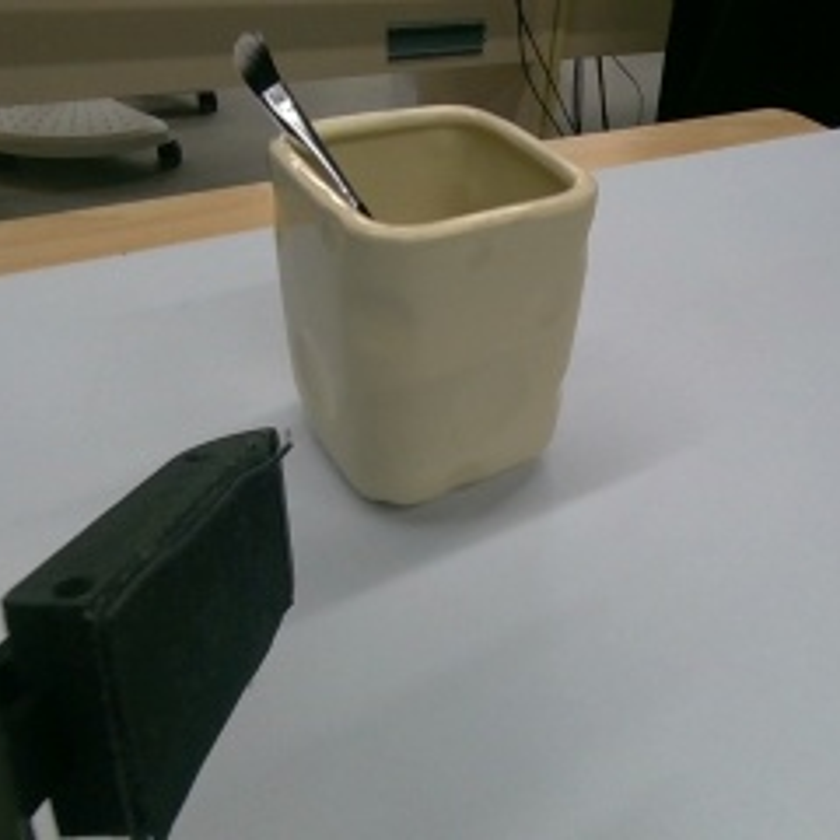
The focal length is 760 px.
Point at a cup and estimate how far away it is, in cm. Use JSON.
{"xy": [432, 288], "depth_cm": 20.2}
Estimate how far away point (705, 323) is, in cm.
37.6
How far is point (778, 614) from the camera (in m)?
0.249
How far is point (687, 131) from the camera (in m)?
0.638
